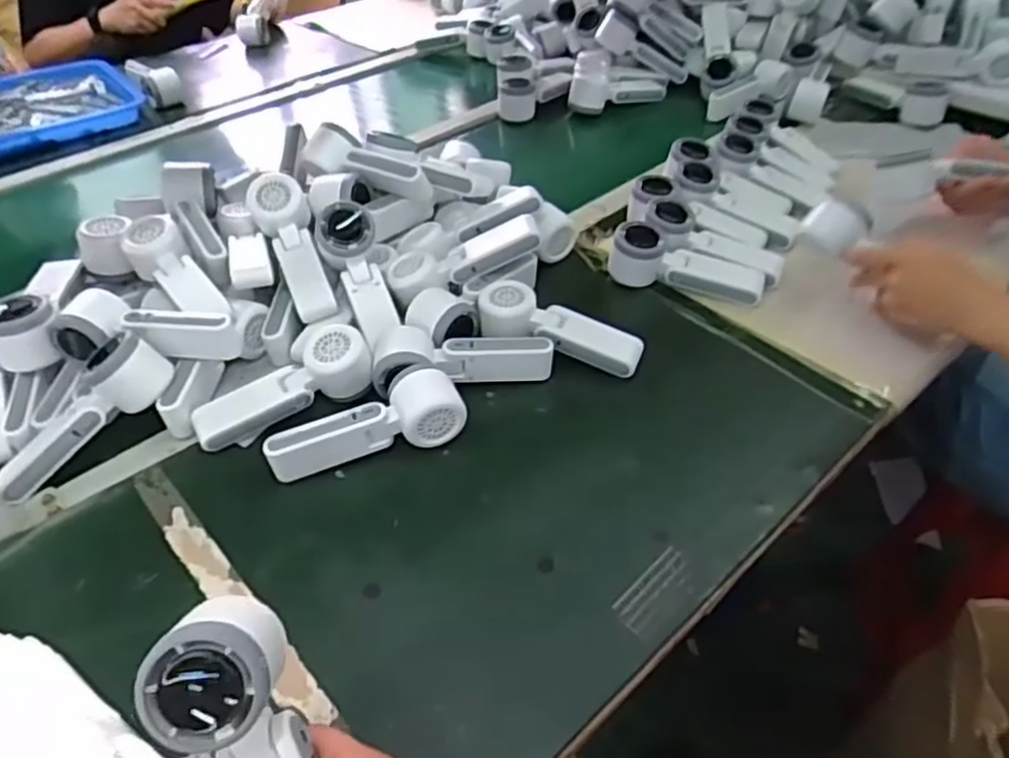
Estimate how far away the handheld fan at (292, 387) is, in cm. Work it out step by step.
Edges: (193, 426), (369, 349)
Actual span ≈ 17.5 cm
Span in pixels = √((369 - 193)² + (426 - 349)²) = 192 px
Focal length ≈ 700 px
Depth = focal length × actual span / span in pixels = 700 × 17.5 / 192 = 63.8 cm
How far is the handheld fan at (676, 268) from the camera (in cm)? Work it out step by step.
Edges: (609, 251), (765, 275)
Actual span ≈ 17.2 cm
Span in pixels = √((765 - 609)² + (275 - 251)²) = 158 px
Depth = focal length × actual span / span in pixels = 700 × 17.2 / 158 = 76.2 cm
